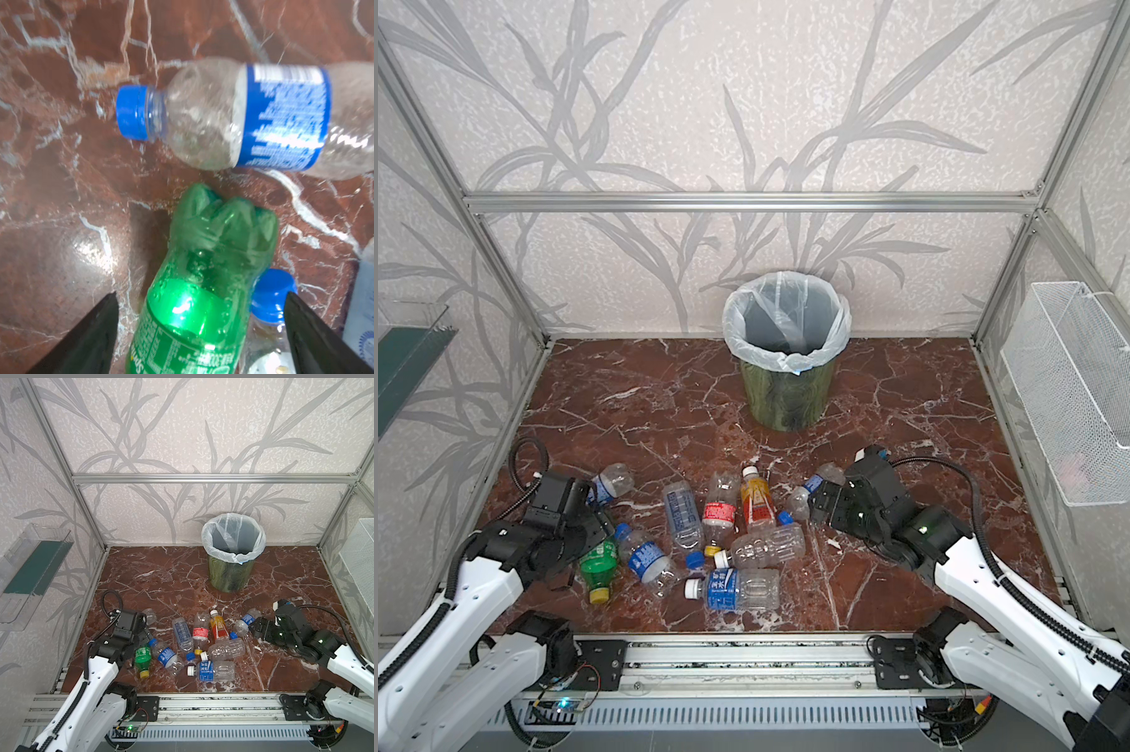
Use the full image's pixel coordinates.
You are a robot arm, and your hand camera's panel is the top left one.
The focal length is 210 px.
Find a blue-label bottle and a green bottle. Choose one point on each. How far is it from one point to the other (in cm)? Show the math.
Blue-label bottle: at (284, 116), depth ≈ 10.3 cm
Green bottle: at (213, 233), depth ≈ 10.8 cm
Offset across the image ≈ 6.5 cm
Depth offset = 10.8 - 10.3 = 0.5 cm
Straight-line distance = √(offset across the image² + depth offset²) = √(6.5² + 0.5²) = 6.5 cm
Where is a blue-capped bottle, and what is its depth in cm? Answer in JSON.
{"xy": [273, 291], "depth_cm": 12.3}
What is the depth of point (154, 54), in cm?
15.1
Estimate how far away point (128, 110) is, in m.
0.118
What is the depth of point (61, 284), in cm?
14.4
